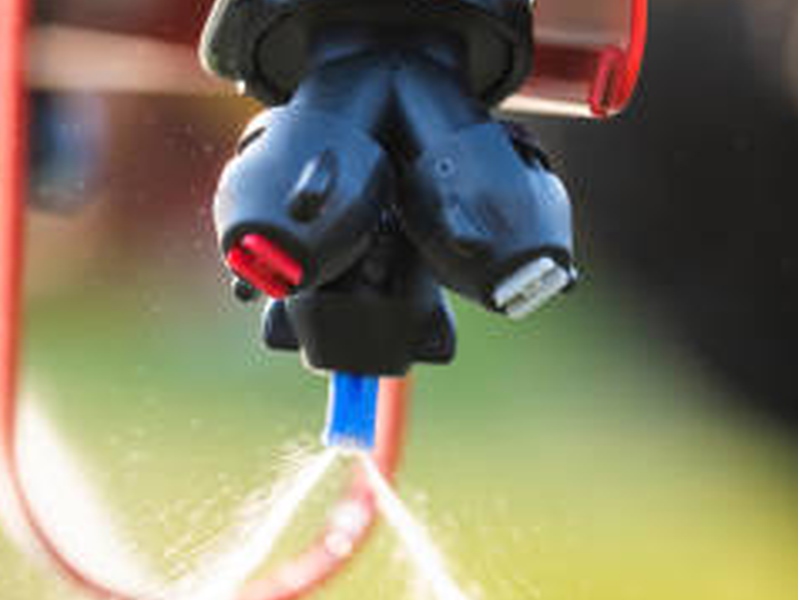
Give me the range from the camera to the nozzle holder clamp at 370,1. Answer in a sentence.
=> Seen from the camera, the nozzle holder clamp at 370,1 lies at a depth of 562 mm.
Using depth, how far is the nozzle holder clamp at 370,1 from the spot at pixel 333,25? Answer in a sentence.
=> The distance from the nozzle holder clamp at 370,1 to the spot at pixel 333,25 is 10 mm.
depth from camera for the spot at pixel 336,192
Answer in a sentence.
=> The estimated depth of the spot at pixel 336,192 from the camera is 533 mm.
